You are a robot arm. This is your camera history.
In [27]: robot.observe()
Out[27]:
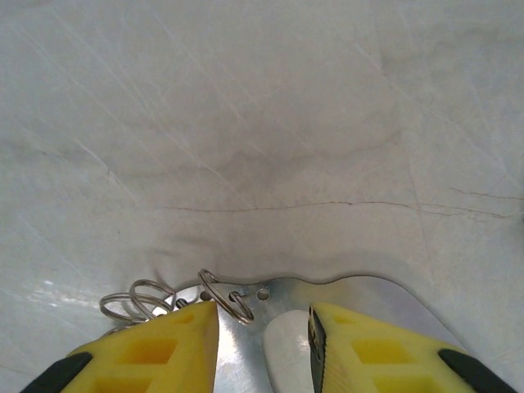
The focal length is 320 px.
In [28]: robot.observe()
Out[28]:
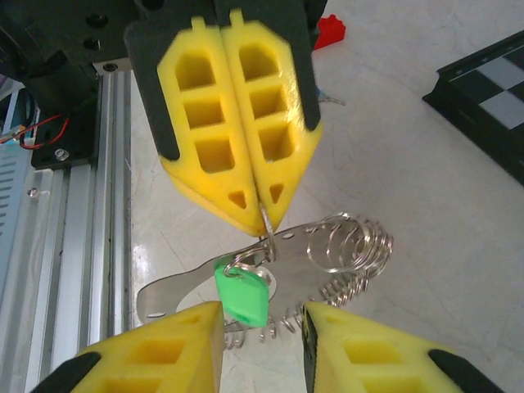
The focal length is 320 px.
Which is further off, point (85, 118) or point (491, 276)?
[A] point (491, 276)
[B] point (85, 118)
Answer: [B]
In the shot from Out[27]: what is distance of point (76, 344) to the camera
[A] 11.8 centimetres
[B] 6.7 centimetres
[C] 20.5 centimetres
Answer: [A]
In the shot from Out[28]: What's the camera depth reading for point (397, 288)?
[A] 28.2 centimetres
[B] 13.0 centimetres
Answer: [A]
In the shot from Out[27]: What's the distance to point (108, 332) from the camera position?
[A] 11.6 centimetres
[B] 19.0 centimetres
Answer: [A]
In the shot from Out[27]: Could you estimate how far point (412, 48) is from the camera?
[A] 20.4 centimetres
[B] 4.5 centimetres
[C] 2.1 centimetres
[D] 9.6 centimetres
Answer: [D]
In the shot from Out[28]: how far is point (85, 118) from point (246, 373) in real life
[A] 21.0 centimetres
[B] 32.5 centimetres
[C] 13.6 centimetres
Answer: [B]
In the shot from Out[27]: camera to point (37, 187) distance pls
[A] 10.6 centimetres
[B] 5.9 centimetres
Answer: [A]
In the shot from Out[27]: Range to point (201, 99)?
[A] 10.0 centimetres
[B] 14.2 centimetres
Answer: [A]
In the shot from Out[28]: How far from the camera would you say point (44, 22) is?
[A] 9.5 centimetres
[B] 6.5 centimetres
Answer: [A]
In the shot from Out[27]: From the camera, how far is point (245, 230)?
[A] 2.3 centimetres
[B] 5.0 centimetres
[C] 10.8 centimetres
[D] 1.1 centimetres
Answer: [C]
